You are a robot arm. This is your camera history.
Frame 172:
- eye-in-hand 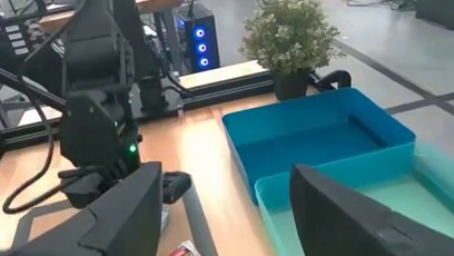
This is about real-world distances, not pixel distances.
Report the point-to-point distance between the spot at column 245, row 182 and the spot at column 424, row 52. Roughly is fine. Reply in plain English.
The spot at column 245, row 182 and the spot at column 424, row 52 are 9 feet apart.
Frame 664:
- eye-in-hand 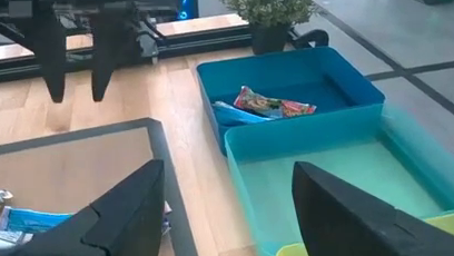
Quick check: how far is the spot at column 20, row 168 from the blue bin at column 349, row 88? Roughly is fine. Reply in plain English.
A string stretched from the spot at column 20, row 168 to the blue bin at column 349, row 88 would measure 2 feet.
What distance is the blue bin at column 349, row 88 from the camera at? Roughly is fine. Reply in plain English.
The blue bin at column 349, row 88 has a depth from the camera of 2 feet.
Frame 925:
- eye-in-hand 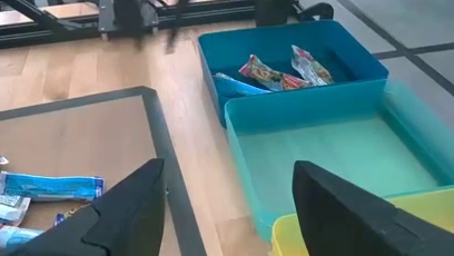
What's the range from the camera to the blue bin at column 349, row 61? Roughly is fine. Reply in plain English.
From the lens, the blue bin at column 349, row 61 is about 2 feet away.
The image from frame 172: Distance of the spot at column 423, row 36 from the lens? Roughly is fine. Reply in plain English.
Relative to the camera, the spot at column 423, row 36 sits at a depth of 10 feet.
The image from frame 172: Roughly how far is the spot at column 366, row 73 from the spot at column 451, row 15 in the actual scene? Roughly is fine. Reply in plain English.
The distance separating the spot at column 366, row 73 and the spot at column 451, row 15 is roughly 4 feet.
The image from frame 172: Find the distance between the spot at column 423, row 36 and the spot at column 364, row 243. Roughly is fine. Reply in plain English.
Measured in 3D, the distance from the spot at column 423, row 36 to the spot at column 364, row 243 is 12 feet.
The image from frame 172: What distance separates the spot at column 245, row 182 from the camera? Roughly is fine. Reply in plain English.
The spot at column 245, row 182 is at a depth of 2 feet.
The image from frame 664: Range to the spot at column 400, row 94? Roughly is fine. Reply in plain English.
The camera is separated from the spot at column 400, row 94 by 7 feet.
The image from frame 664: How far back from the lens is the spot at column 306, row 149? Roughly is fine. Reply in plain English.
From where the picture was taken, the spot at column 306, row 149 is about 2 feet away.
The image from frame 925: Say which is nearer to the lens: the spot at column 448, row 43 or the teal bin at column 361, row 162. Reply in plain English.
In the depth comparison of the spot at column 448, row 43 and the teal bin at column 361, row 162, the closer one is the teal bin at column 361, row 162.
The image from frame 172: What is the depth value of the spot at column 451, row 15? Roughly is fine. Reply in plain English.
The spot at column 451, row 15 has a depth from the camera of 10 feet.
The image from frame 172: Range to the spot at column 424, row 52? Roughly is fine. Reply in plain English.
As far as I can tell, the spot at column 424, row 52 is 9 feet from the camera.
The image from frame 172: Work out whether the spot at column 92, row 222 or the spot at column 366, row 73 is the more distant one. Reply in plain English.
Comparing how far the spot at column 92, row 222 and the spot at column 366, row 73 are from the camera, the farther is the spot at column 366, row 73.
